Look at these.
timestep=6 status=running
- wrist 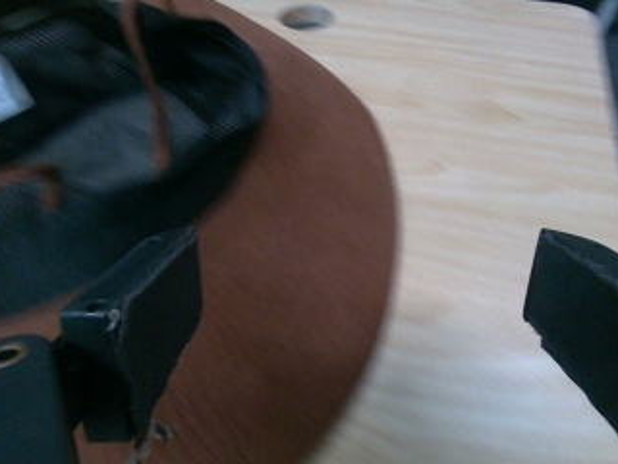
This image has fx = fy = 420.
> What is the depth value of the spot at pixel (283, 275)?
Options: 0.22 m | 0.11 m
0.22 m
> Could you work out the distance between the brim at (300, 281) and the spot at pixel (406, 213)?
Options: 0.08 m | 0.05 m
0.08 m
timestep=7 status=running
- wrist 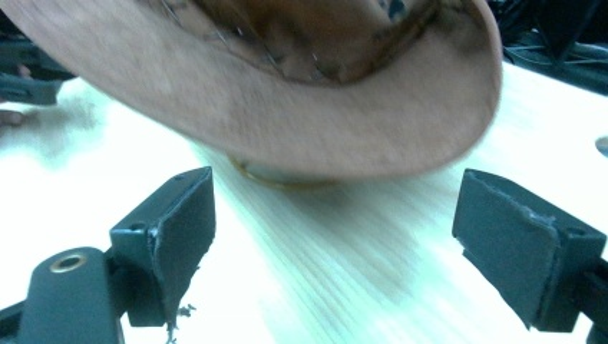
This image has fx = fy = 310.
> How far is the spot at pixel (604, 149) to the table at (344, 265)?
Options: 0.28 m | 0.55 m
0.28 m
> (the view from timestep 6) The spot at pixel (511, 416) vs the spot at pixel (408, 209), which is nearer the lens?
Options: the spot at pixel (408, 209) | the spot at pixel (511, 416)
the spot at pixel (511, 416)
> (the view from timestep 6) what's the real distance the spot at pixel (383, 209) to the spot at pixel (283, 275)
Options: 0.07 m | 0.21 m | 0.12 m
0.07 m
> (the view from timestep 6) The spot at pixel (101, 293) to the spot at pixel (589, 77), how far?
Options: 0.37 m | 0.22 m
0.37 m
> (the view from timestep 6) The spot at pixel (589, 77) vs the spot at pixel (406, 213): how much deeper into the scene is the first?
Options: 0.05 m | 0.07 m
0.07 m
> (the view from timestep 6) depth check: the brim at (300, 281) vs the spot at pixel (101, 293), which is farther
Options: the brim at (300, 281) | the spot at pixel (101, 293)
the brim at (300, 281)
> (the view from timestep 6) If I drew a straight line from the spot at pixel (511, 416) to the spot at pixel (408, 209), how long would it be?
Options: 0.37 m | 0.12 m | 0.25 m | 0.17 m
0.12 m
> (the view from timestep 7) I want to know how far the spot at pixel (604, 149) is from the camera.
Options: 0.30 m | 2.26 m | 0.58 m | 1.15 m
0.30 m
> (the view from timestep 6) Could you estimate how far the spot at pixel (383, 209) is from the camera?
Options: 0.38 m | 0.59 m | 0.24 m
0.24 m
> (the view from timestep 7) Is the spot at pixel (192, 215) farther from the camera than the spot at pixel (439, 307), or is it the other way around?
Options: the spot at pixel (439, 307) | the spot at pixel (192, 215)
the spot at pixel (439, 307)
